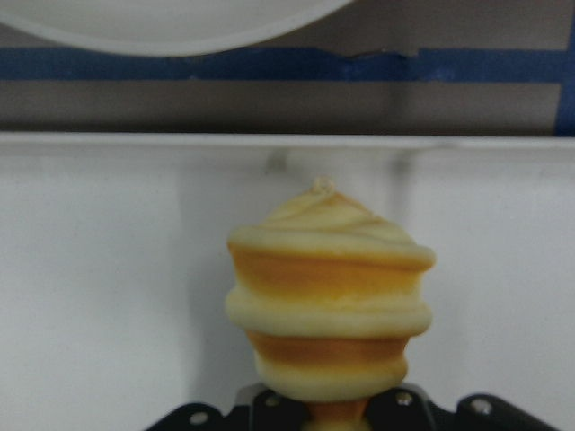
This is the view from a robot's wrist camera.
The front-to-back separation from the spot at pixel 358,208 back to the spot at pixel 518,177 is 1.0 inches.
In camera coordinates, the spot at pixel 384,64 has a depth of 5.1 inches.
The distance between the lens and the spot at pixel 67,77 is 5.2 inches.
